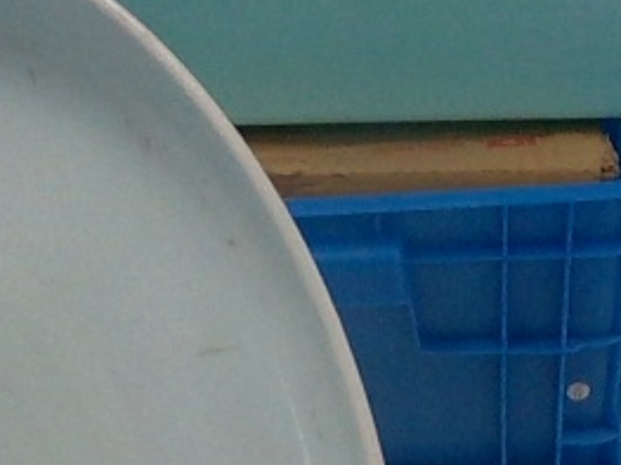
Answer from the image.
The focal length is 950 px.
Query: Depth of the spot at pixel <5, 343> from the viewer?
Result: About 12.1 centimetres from the camera.
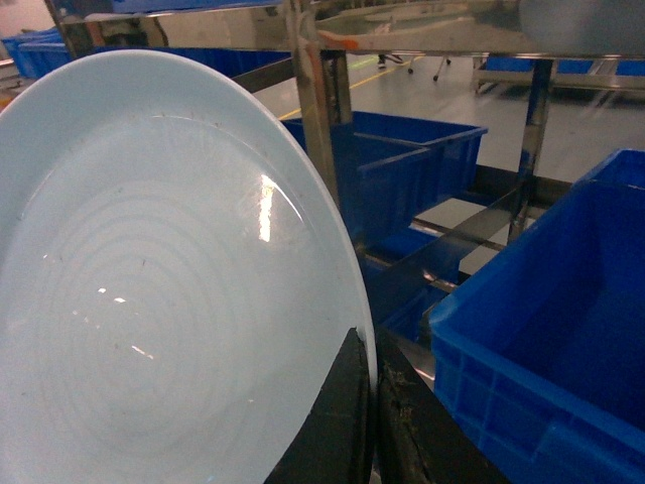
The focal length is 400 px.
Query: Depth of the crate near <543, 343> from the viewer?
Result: About 56.3 centimetres from the camera.
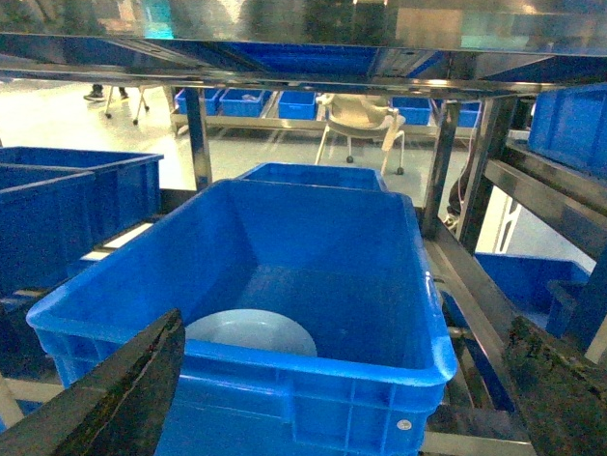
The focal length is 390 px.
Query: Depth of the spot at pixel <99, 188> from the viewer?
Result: About 87.3 centimetres from the camera.
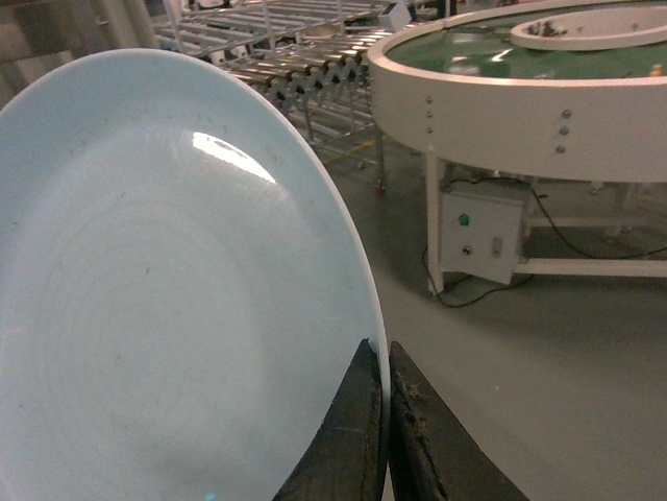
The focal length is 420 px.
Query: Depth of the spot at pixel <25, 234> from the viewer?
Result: About 15.0 centimetres from the camera.
